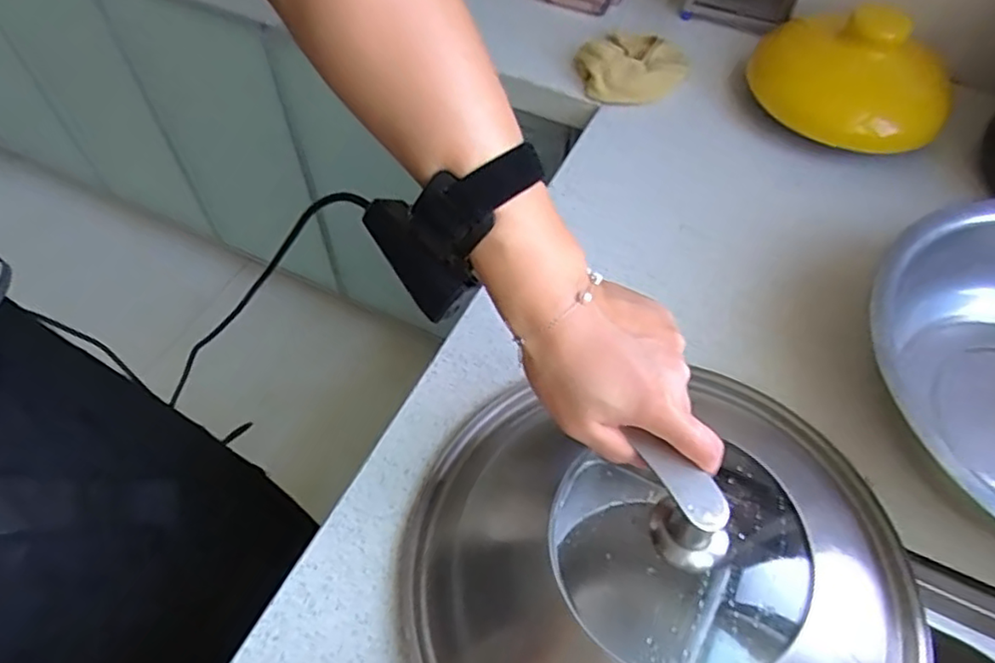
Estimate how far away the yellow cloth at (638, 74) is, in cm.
71.7
